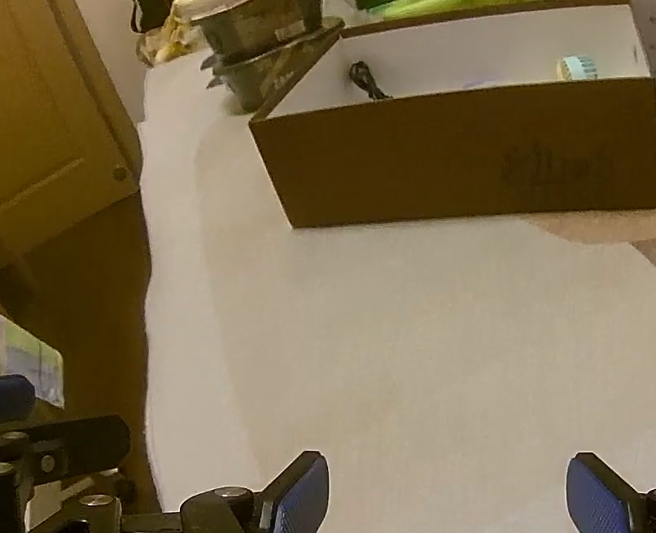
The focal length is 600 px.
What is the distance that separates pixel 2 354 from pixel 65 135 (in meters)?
1.327

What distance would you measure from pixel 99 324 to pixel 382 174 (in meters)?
1.241

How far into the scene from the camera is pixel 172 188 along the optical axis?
2.602ft

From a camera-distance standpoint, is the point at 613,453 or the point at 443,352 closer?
the point at 613,453

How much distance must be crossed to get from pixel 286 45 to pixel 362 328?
1.828 ft

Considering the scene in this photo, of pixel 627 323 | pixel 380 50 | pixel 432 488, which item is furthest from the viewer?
pixel 380 50

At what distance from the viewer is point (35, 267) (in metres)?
1.993

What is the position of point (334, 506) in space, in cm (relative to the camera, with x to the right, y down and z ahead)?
(0.1, 14.2, 34.4)

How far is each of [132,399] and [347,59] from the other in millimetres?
894

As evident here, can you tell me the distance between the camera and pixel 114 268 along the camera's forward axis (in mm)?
1742

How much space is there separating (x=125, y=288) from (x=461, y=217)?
1.308 m

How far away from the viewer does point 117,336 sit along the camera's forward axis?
4.830 ft

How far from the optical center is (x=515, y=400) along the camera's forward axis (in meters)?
0.357

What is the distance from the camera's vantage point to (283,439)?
39.8 cm

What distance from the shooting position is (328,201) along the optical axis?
1.841ft

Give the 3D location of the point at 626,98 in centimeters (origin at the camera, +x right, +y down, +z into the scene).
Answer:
(21.3, -12.9, 39.8)

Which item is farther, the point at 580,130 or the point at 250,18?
the point at 250,18

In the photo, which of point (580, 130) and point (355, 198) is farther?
point (355, 198)

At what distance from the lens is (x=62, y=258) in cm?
195.4

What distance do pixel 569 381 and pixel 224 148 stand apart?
0.613 m

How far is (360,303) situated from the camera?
0.480 meters

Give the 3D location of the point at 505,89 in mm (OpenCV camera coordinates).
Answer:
(128, -135, 430)

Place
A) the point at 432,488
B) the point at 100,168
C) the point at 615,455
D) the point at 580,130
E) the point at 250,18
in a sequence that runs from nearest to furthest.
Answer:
1. the point at 615,455
2. the point at 432,488
3. the point at 580,130
4. the point at 250,18
5. the point at 100,168
